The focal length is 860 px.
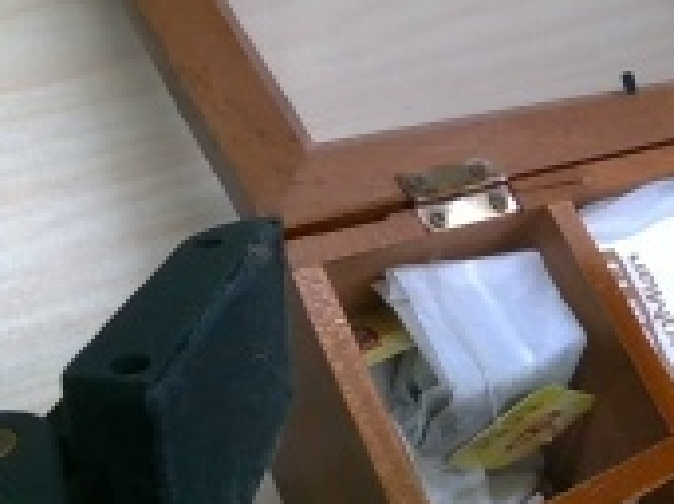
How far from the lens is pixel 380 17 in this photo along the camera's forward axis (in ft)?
0.89

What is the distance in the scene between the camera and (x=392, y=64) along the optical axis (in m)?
0.26

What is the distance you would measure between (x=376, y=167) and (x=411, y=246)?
20 mm

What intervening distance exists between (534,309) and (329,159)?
5.3 cm

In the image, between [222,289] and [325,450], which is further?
[325,450]

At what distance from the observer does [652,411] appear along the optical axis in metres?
0.17

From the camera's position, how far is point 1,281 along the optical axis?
0.20 m

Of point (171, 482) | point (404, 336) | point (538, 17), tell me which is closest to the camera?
point (171, 482)

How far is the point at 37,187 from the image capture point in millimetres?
208

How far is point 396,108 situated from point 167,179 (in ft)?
0.23

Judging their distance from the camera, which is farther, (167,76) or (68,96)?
(68,96)

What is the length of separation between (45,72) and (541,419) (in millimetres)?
147

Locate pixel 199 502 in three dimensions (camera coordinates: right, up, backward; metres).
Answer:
(-0.012, -0.022, -0.079)

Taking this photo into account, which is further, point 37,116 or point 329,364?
point 37,116

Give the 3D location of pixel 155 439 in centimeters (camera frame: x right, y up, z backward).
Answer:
(-1.4, -1.5, -7.2)

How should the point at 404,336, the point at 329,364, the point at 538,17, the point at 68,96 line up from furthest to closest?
1. the point at 538,17
2. the point at 68,96
3. the point at 404,336
4. the point at 329,364

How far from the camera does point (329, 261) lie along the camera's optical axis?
162 mm

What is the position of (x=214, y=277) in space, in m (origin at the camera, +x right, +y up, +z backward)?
(-0.012, -0.003, -0.088)

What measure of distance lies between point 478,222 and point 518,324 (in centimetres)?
2.3

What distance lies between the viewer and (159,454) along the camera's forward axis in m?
0.07

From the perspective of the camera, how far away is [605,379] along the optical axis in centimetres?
17.7

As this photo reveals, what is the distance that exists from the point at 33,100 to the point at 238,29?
5.4cm

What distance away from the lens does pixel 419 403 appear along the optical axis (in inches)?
6.77
